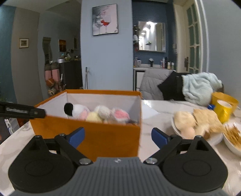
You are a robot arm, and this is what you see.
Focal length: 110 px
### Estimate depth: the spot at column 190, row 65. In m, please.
1.54

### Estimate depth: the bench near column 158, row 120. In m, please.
0.41

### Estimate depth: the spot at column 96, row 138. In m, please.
0.20

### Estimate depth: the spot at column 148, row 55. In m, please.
2.28

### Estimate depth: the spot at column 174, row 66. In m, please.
1.95

